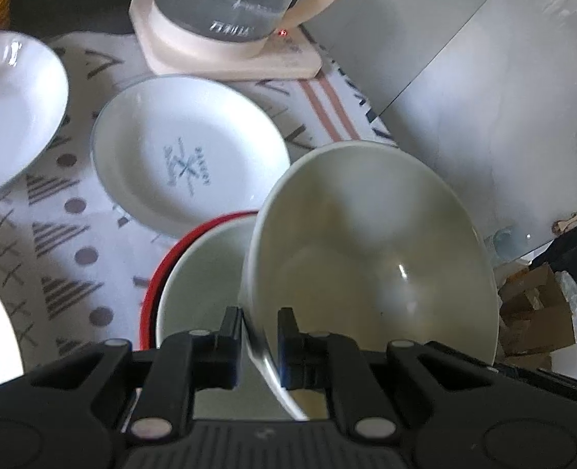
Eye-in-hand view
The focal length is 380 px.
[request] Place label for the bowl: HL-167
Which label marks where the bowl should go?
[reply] The bowl should go to the place labelled HL-167.
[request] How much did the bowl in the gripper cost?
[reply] The photo can't tell.
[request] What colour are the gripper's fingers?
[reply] Black
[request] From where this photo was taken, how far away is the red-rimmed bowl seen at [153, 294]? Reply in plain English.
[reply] The depth of the red-rimmed bowl seen at [153, 294] is 20.3 centimetres.
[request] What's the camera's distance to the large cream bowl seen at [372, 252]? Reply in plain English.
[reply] The large cream bowl seen at [372, 252] lies at roughly 22.9 centimetres from the camera.
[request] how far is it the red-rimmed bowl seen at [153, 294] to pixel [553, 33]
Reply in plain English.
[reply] Going straight from the red-rimmed bowl seen at [153, 294] to pixel [553, 33] covers 99.7 centimetres.
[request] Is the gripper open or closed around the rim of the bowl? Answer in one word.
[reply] Closed
